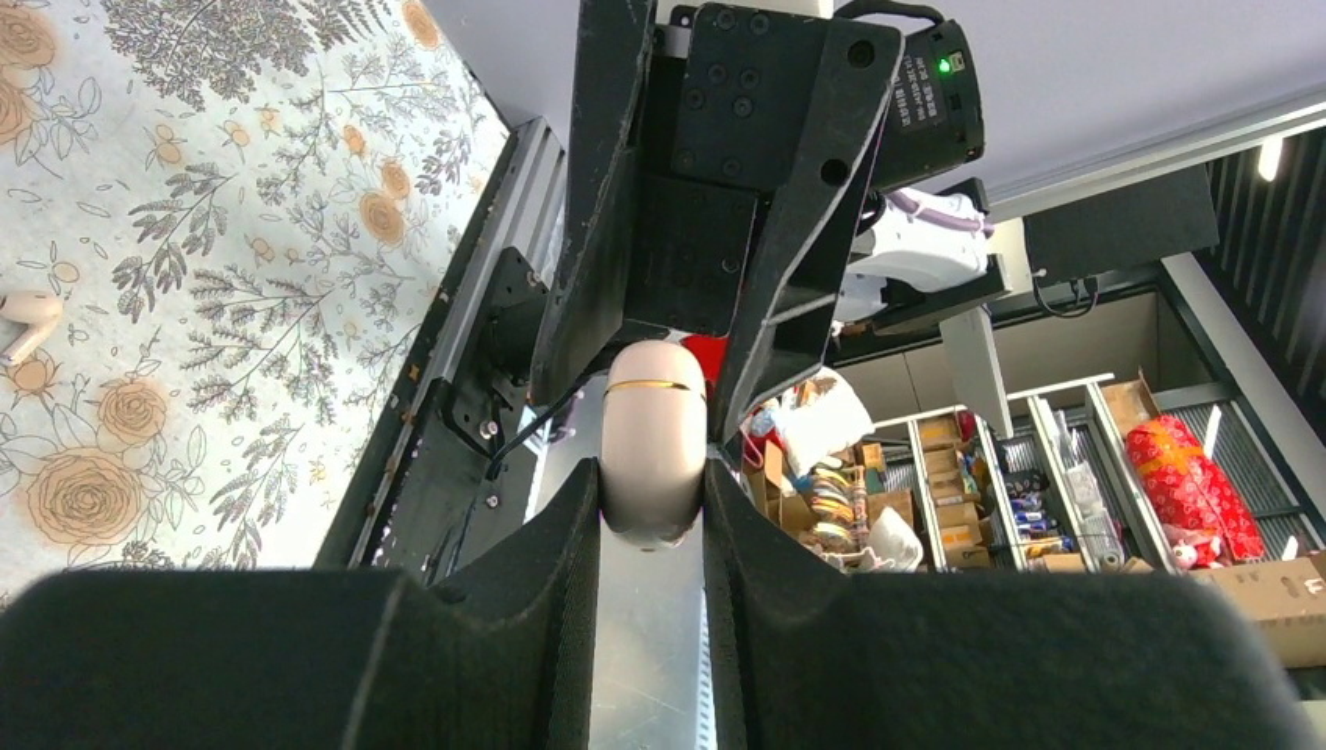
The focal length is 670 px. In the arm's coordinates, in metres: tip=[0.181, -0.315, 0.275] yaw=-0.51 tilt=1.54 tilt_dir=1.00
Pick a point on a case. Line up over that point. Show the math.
Case: at (654, 438)
Where the gripper would land: (30, 624)
Error right in the image ≈ -0.016 m (measured in the arm's xy plane; from this camera angle, the point appears right of the landing spot)
Error up in the image ≈ -0.003 m
Image right, in the arm's axes = (cos(yaw), sin(yaw)) = (cos(-0.51), sin(-0.51)) = (0.873, -0.488)
Image up, in the arm's axes = (-sin(yaw), cos(yaw)) = (0.488, 0.873)
Move = error right × image right + error up × image up = -0.016 × (0.873, -0.488) + (-0.003) × (0.488, 0.873) = (-0.015, 0.005) m
New position = tip + move = (0.181, -0.315) + (-0.015, 0.005) = (0.166, -0.310) m
Length of the move = √((-0.015)² + 0.005²) = 0.016 m
Lined up before the move (within 0.02 m)? 0.016 < 0.02, so yes
